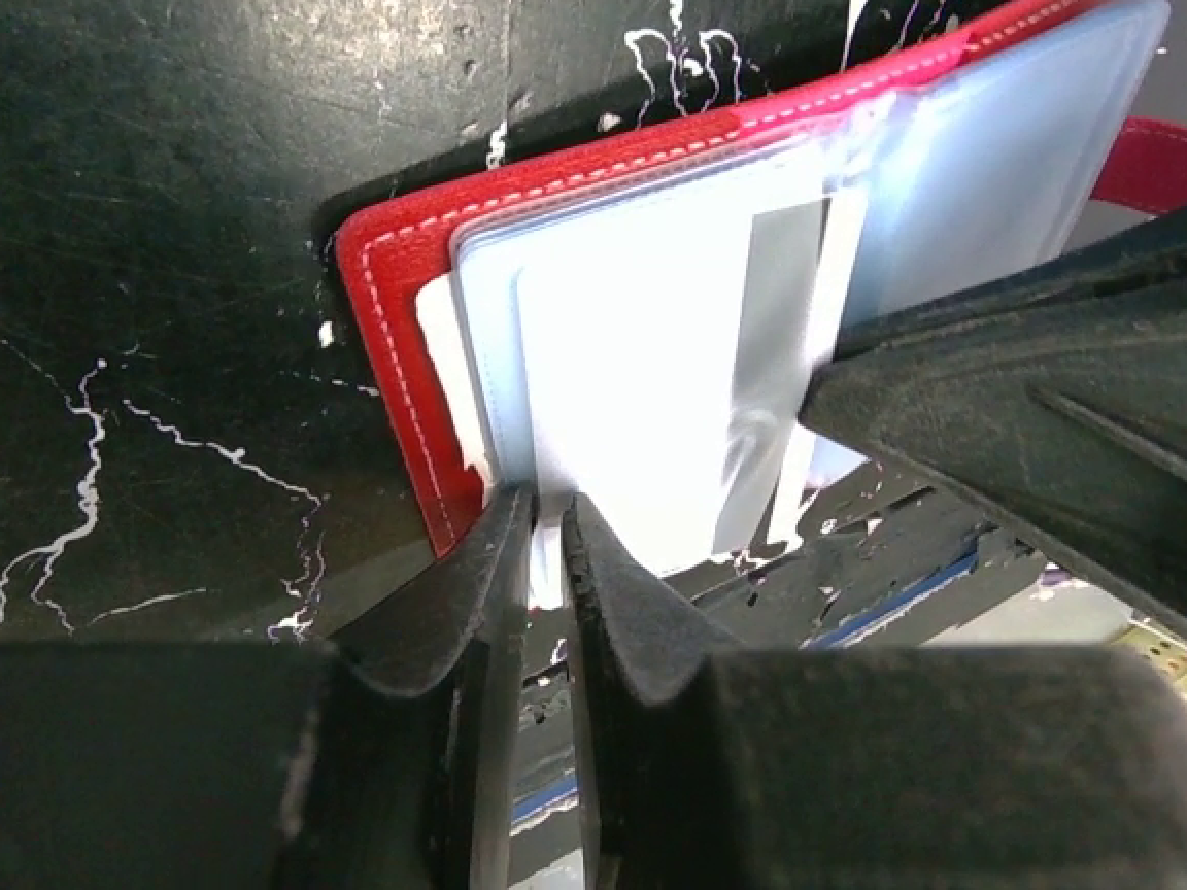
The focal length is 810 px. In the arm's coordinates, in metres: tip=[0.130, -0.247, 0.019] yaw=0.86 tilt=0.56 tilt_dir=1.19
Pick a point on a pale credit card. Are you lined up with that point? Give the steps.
Pale credit card: pixel (629, 375)
Going straight down, the gripper lands at: (523, 480)
Error right in the picture ~ 0.013 m
Error up in the picture ~ 0.030 m
Picture right, in the arm's axes = (cos(yaw), sin(yaw)) = (cos(0.86), sin(0.86)) = (0.652, 0.758)
Picture up, in the arm's axes = (-sin(yaw), cos(yaw)) = (-0.758, 0.652)
Move = error right * picture right + error up * picture up = 0.013 * (0.652, 0.758) + 0.030 * (-0.758, 0.652) = (-0.014, 0.029) m
Goal = tip + move = (0.130, -0.247) + (-0.014, 0.029) = (0.116, -0.218) m
Length of the move = sqrt((-0.014)**2 + 0.029**2) = 0.032 m
Lined up (within 0.02 m)? 0.032 >= 0.02, so no
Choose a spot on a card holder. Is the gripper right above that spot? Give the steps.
Card holder: pixel (394, 314)
Going straight down, the gripper lands at: (523, 480)
Error right in the picture ~ -0.021 m
Error up in the picture ~ 0.049 m
Picture right, in the arm's axes = (cos(yaw), sin(yaw)) = (cos(0.86), sin(0.86)) = (0.652, 0.758)
Picture up, in the arm's axes = (-sin(yaw), cos(yaw)) = (-0.758, 0.652)
Move = error right * picture right + error up * picture up = -0.021 * (0.652, 0.758) + 0.049 * (-0.758, 0.652) = (-0.051, 0.016) m
Goal = tip + move = (0.130, -0.247) + (-0.051, 0.016) = (0.079, -0.231) m
Length of the move = sqrt((-0.051)**2 + 0.016**2) = 0.053 m
Lined up (within 0.02 m)? 0.053 >= 0.02, so no
